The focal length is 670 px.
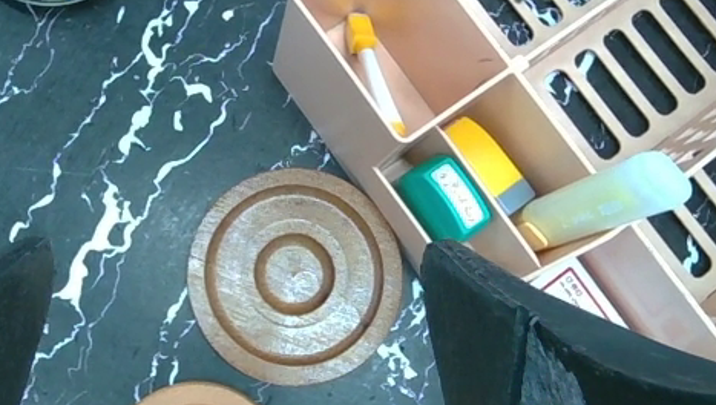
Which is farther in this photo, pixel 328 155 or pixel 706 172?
pixel 706 172

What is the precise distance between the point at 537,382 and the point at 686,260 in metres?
0.34

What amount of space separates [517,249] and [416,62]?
112 mm

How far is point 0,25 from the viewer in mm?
333

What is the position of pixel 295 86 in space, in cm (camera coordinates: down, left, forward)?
(-6.1, 3.4, 34.7)

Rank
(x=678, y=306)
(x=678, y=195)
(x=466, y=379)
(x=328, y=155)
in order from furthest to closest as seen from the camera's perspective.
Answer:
(x=328, y=155) → (x=678, y=306) → (x=678, y=195) → (x=466, y=379)

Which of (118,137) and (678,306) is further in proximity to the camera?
(118,137)

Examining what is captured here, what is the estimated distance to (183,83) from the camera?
0.35m

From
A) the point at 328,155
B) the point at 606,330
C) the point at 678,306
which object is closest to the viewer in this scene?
the point at 606,330

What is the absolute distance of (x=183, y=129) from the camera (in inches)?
13.62

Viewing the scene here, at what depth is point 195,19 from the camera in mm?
358

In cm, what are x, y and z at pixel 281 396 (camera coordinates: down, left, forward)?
(9.7, 3.9, 33.5)

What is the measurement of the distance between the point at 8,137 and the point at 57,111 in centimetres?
2.8

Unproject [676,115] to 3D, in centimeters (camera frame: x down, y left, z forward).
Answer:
(-5.1, -18.1, 40.7)

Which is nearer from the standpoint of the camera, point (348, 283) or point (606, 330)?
point (606, 330)

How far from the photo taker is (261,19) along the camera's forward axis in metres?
0.37

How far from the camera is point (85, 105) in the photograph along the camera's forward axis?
336 millimetres

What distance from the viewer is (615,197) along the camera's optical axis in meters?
0.27

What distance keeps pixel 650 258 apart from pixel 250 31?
0.744 feet

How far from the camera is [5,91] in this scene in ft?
1.08

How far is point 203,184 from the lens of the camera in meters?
0.34

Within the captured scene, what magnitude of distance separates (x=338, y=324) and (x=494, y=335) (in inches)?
9.24

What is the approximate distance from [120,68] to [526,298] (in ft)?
0.97
